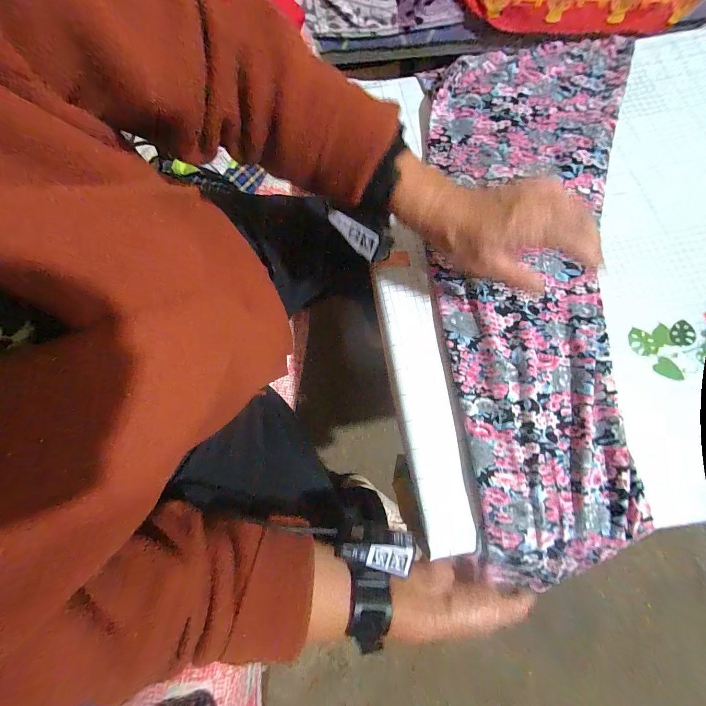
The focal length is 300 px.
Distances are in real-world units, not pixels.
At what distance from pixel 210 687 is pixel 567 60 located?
0.906 m

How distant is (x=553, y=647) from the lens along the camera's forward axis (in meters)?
0.656

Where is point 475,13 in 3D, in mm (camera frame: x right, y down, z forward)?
(328, -906, 793)

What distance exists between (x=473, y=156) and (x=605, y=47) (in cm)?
25.3

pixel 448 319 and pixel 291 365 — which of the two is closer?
pixel 448 319

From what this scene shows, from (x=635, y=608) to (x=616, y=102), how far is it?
3.119 feet

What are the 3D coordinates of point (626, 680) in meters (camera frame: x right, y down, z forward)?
(0.549, 0.658, 0.596)

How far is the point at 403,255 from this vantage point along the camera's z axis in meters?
0.351

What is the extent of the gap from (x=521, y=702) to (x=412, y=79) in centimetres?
115.4

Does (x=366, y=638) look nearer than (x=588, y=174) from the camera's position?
Yes

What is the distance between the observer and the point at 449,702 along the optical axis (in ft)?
2.059

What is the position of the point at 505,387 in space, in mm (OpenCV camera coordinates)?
(147, 33, 286)

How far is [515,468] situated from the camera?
0.269 meters

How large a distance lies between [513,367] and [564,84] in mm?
389

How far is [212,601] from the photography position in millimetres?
234

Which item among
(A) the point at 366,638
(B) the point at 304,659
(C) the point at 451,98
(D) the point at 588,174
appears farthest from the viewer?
(B) the point at 304,659

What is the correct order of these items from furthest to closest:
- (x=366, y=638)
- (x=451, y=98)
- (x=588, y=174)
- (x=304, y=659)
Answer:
(x=304, y=659), (x=451, y=98), (x=588, y=174), (x=366, y=638)

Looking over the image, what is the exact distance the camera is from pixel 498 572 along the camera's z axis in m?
0.286

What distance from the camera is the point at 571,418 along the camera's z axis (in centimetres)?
28.1

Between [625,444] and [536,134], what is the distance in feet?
1.197

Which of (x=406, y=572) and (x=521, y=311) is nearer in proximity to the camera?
(x=406, y=572)

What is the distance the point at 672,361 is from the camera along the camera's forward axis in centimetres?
30.1

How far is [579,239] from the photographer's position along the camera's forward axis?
22.9 centimetres
